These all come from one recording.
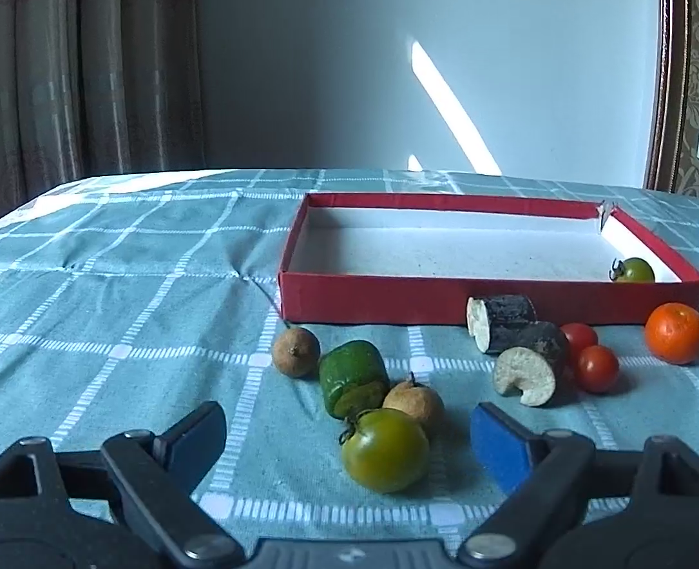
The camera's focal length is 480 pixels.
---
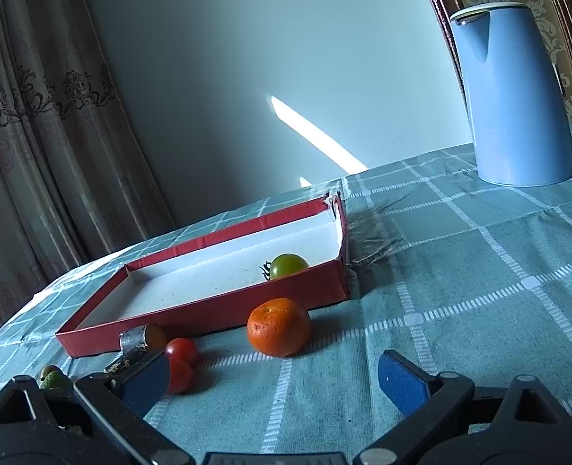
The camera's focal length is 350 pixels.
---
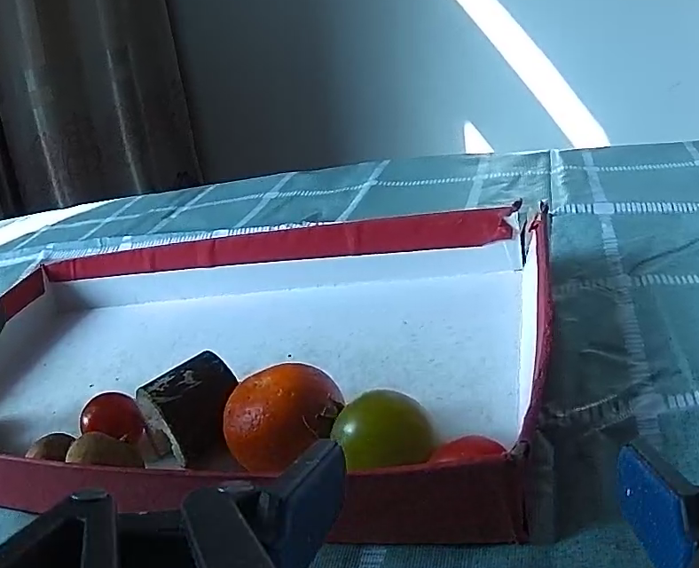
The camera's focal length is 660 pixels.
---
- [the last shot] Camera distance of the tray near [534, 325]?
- 239 millimetres
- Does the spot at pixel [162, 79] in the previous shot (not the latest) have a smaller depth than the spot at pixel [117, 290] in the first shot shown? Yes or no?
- No
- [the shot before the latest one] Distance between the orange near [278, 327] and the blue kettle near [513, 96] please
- 368 millimetres
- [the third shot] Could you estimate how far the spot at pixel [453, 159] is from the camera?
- 580 millimetres
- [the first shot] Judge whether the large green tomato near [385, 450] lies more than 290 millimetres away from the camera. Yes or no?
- No
